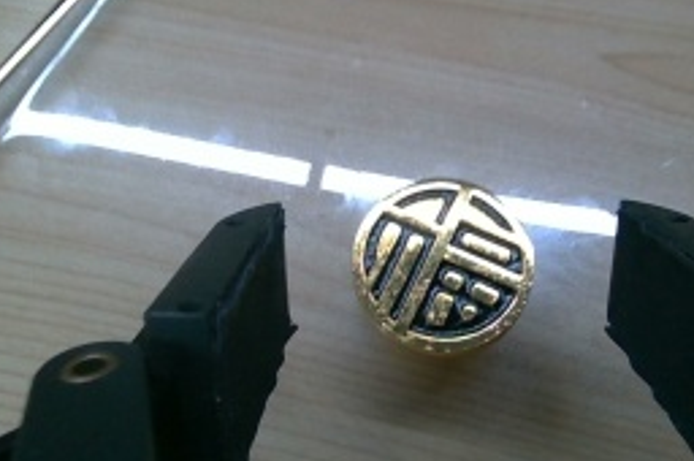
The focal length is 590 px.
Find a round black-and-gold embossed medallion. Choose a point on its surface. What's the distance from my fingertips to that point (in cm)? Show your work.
Where the fingertips would meet: pixel (446, 234), depth ≈ 11.2 cm
Round black-and-gold embossed medallion: pixel (443, 248), depth ≈ 9.0 cm
Forward = object depth − fingertip depth = 9.0 − 11.2 = -2.2 cm
Right of the fingertips ≈ -0.2 cm
Down from the fingertips ≈ 0.1 cm
Distance = √(forward² + right² + down²) = √((-2.2)² + (-0.2)² + 0.1²) = 2.2 cm
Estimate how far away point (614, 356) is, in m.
0.128
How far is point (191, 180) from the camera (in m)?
0.146
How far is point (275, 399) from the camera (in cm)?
12.6
